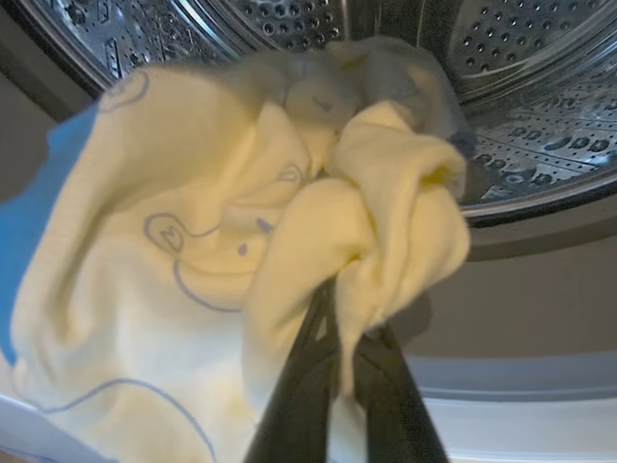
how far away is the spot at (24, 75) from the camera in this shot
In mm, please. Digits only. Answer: 156
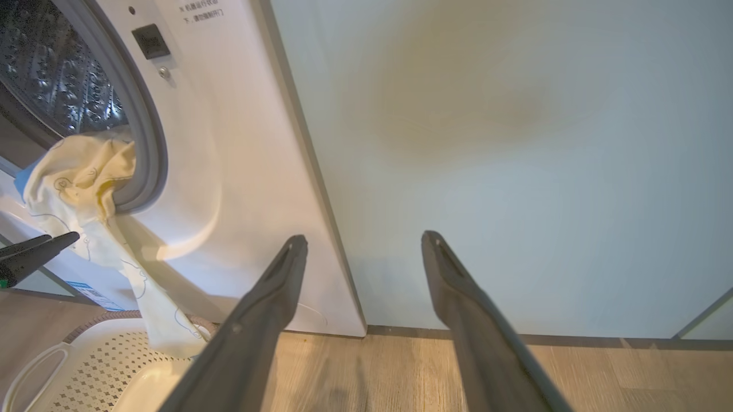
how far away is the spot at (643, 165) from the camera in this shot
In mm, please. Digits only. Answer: 197
